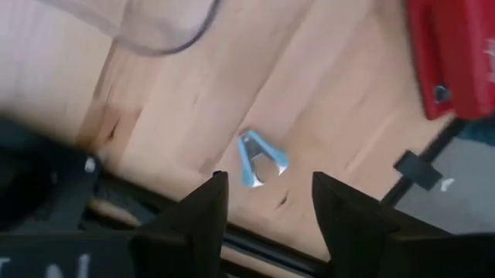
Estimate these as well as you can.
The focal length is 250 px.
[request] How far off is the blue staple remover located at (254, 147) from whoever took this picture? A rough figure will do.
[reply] 25 cm.
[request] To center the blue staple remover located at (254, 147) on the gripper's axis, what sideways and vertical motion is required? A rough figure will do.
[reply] Left 1 cm, then down 4 cm.
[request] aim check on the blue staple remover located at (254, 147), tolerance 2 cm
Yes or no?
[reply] No.
